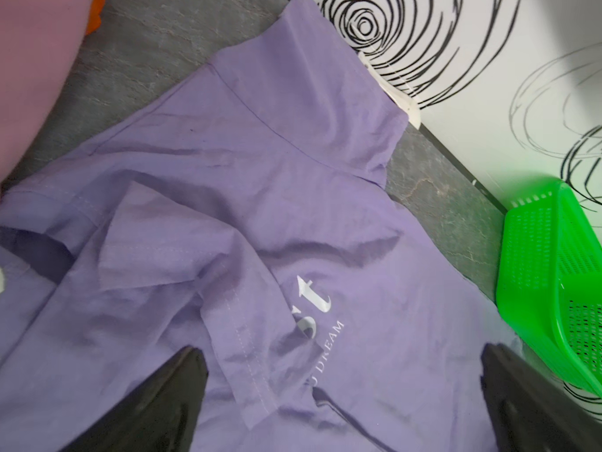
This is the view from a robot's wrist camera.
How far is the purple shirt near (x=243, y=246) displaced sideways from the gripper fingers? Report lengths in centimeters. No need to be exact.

8 to the left

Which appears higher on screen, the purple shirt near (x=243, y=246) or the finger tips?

the purple shirt near (x=243, y=246)

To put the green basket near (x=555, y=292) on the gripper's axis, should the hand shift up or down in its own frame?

down

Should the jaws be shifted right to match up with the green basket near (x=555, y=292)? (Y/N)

Y

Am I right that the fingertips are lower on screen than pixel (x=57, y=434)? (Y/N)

N

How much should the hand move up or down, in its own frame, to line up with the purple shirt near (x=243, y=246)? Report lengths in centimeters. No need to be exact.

5 down

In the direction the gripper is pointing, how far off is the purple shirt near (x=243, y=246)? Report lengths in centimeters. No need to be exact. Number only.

12

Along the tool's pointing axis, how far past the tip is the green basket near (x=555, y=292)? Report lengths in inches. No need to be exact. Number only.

9

